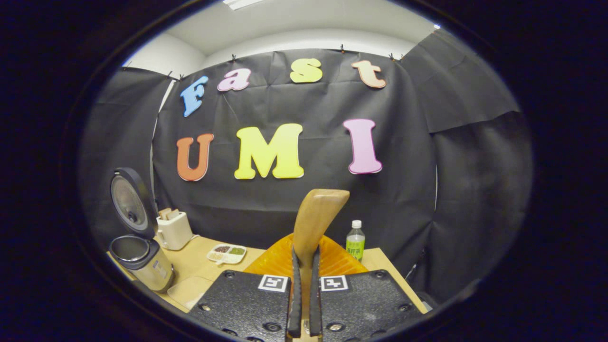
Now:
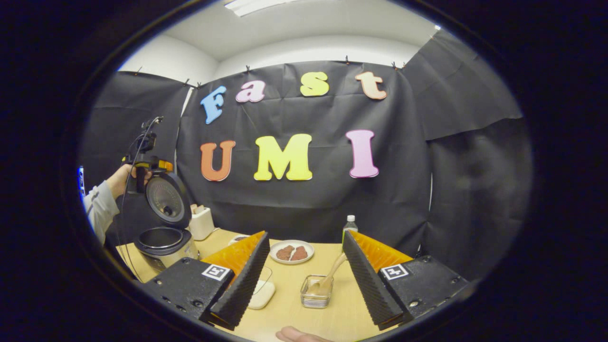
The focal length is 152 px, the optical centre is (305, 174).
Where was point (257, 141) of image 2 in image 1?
[238, 133]
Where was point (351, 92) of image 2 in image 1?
[348, 80]
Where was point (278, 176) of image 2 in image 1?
[263, 174]
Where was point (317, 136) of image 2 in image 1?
[308, 126]
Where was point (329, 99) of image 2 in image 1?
[323, 86]
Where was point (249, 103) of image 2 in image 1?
[231, 91]
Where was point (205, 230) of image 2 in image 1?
[181, 238]
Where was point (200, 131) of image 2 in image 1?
[178, 125]
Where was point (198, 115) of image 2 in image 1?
[177, 108]
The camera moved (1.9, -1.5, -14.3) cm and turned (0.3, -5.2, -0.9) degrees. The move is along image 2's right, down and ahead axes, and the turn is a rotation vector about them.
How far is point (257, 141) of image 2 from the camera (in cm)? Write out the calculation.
In image 1: (238, 133)
Lens distortion: too large to triangulate
Estimated depth ~ 90.2 cm
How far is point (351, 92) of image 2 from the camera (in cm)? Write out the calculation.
In image 1: (348, 80)
Lens distortion: too large to triangulate
Estimated depth ~ 82.8 cm
